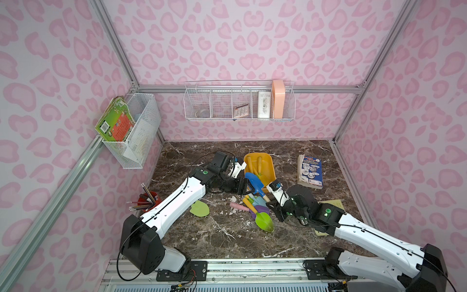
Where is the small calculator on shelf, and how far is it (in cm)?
(242, 110), 95.5 cm
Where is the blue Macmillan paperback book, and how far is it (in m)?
(309, 169), 1.042 m
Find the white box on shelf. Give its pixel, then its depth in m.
(264, 97), 0.937 m
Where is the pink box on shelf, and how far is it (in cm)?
(278, 91), 82.8 cm
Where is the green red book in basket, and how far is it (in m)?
(116, 123), 0.734 m
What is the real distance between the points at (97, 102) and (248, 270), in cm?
92.6
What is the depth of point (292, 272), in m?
0.751
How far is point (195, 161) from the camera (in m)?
1.126
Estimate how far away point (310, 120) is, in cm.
116.5
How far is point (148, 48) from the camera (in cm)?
83.8
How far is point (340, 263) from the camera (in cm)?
62.4
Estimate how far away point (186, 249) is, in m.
0.813
